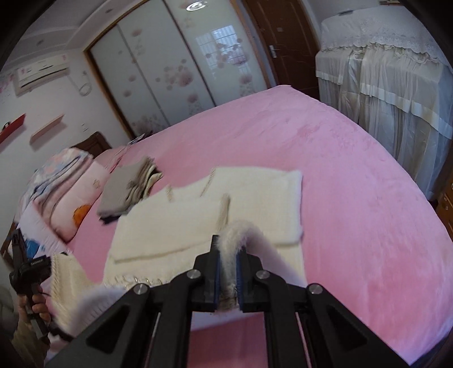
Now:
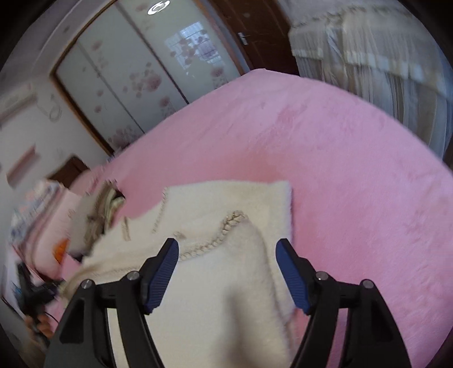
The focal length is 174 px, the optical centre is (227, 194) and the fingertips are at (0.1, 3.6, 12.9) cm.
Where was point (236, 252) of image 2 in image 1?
[266, 205]
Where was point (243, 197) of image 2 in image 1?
[271, 177]
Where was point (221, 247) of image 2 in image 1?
[255, 204]
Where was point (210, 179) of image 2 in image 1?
[247, 165]
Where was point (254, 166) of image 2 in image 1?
[279, 161]
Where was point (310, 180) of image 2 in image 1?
[313, 173]
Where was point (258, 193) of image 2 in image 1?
[281, 176]
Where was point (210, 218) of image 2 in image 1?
[248, 188]
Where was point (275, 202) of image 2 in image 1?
[292, 181]
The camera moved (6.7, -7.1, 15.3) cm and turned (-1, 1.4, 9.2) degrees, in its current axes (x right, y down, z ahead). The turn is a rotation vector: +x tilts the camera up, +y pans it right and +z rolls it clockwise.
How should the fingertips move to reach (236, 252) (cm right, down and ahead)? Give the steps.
In image 1: (266, 205)
Lens distortion: too large to triangulate
Estimated depth: about 20.3 cm
Right of the camera: about 1.2 cm
Down from the camera: about 7.1 cm
From the fingertips = (right, down, depth) - fingertips = (1.2, 7.1, 20.3) - (0.1, 3.6, 12.9) = (1.1, 3.5, 7.4) cm
Is that point where the fingertips would close? no
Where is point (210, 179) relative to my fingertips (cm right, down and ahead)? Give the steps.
In image 1: (247, 165)
Lens distortion: small
Without the rotation = (247, 165) rotated by (1, -1.4, -9.2) degrees = (238, 159)
Parallax in x = 238 - 210 = 28 px
Pixels from centre = 238 - 227 = 11 px
Depth = (focal length * move right - pixels from centre * move ahead) / parallax = (174 * 6.7 - 11 * 15.3) / 28 = (1165.8 - 168.3) / 28 = 997.5 / 28 = 35.6 cm
Right of the camera = (x - centre x) * depth / focal length = (210 - 227) * 35.6 / 174 = -3.5 cm
Down from the camera = (y - centre y) * depth / focal length = (179 - 194) * 35.6 / 174 = -3.1 cm
From the fingertips = (right, down, depth) - fingertips = (-3.5, -3.1, 35.6) - (0.1, 3.6, 12.9) = (-3.6, -6.7, 22.7) cm
Is that point where the fingertips would close? no
